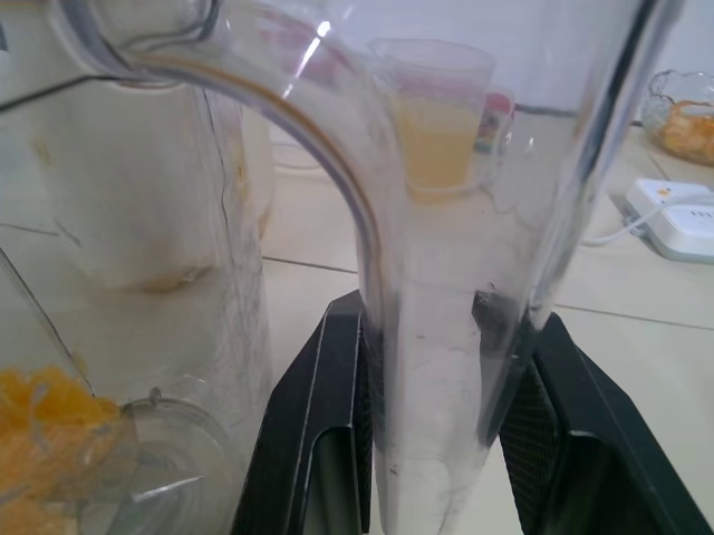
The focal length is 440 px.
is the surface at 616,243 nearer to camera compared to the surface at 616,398 no
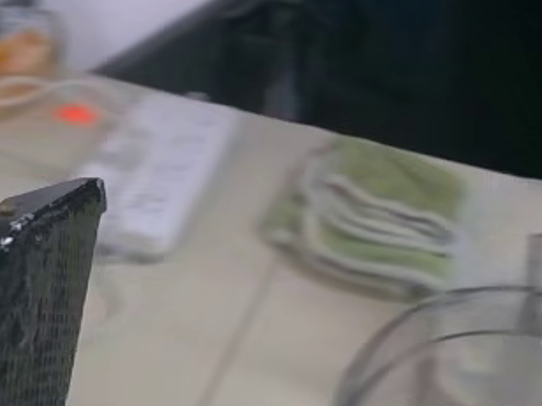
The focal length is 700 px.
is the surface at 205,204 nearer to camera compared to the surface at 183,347 no
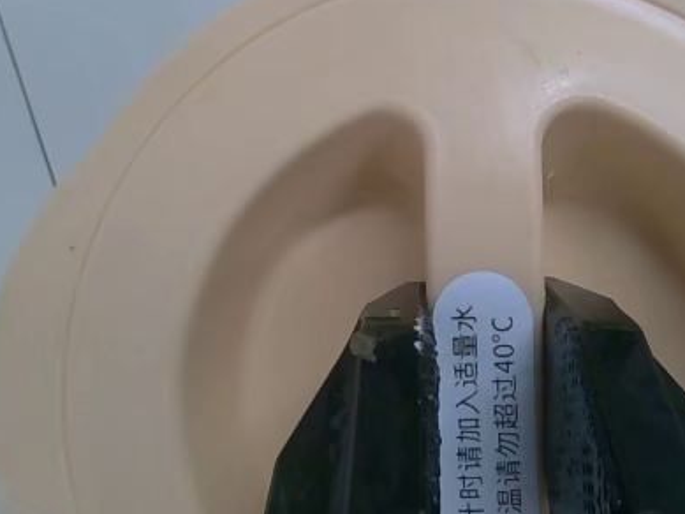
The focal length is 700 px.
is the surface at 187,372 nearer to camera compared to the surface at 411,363 no
